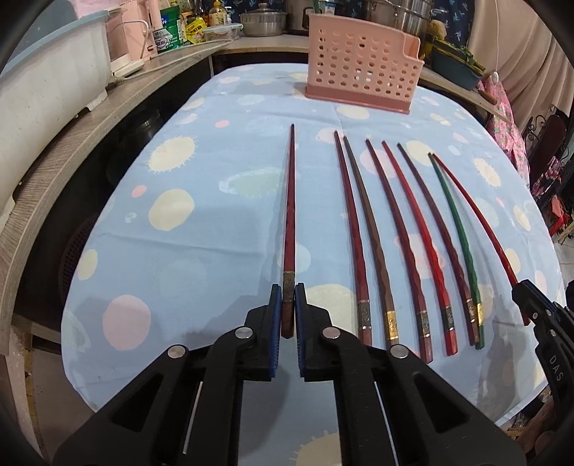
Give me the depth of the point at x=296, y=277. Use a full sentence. The camera is separated from the point at x=296, y=277 by 151 millimetres.
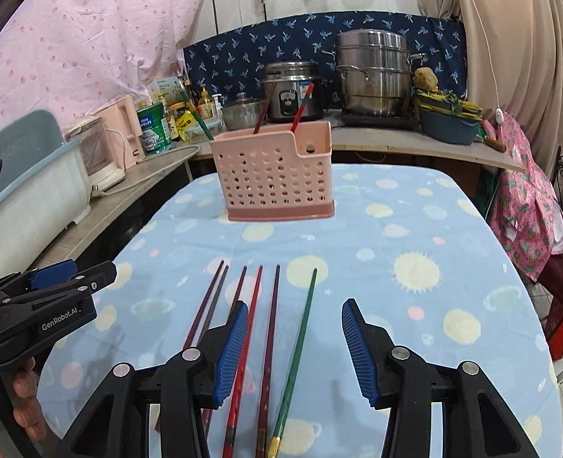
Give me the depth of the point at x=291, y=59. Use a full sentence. The camera is separated from the point at x=291, y=59 by 988 millimetres.
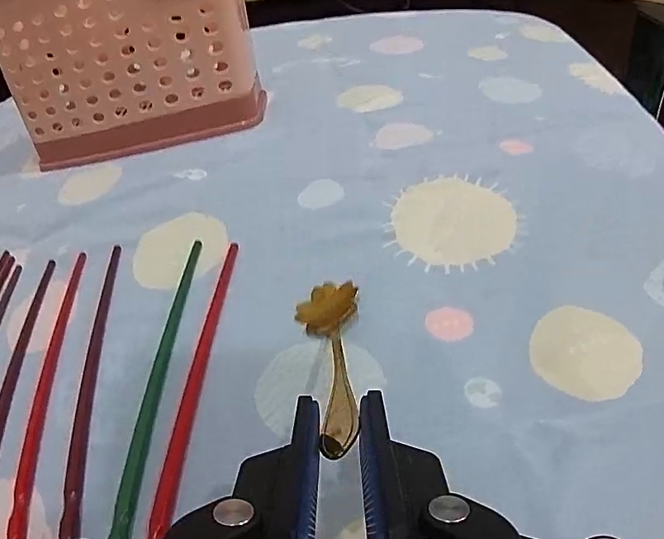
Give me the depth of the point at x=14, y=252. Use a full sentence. The camera is separated from the point at x=14, y=252 by 281 millimetres.
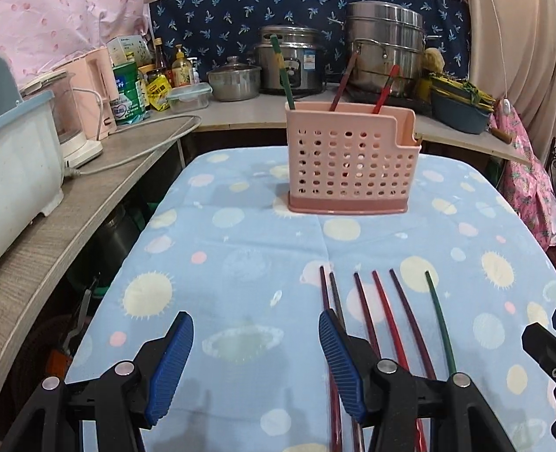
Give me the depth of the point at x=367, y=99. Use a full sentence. The camera is separated from the point at x=367, y=99 by 758 millimetres.
